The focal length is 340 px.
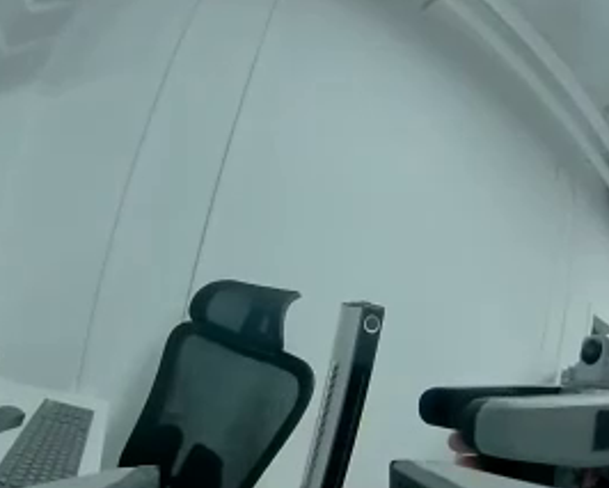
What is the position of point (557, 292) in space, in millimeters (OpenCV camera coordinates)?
(1954, 307, 2334)

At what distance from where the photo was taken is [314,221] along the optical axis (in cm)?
139.4

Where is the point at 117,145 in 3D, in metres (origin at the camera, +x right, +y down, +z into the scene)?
(-0.618, -0.349, 1.070)

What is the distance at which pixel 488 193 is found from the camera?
6.432 feet

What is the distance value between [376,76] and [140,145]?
3.759 ft

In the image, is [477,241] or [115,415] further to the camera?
[477,241]

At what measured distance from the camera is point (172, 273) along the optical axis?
43.99 inches

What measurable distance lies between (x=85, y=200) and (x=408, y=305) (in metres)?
1.40

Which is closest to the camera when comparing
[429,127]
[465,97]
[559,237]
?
[429,127]

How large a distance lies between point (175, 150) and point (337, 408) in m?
1.00

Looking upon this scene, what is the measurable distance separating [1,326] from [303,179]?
3.926ft

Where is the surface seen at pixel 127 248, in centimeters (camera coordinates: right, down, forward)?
(-58.1, 0.2, 105.4)

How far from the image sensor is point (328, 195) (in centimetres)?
143.7

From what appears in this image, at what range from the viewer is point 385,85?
165.7cm

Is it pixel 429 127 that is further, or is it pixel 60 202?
pixel 429 127

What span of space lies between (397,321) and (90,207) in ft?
4.38

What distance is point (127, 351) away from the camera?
101.2 centimetres

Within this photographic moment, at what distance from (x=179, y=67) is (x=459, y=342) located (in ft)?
6.01

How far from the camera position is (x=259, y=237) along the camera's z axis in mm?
1279

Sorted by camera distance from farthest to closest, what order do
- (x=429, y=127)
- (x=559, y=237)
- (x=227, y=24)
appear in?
(x=559, y=237), (x=429, y=127), (x=227, y=24)

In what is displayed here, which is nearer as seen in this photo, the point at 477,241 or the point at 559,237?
the point at 477,241

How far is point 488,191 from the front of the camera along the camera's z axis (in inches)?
77.24

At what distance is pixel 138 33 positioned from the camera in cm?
112.3
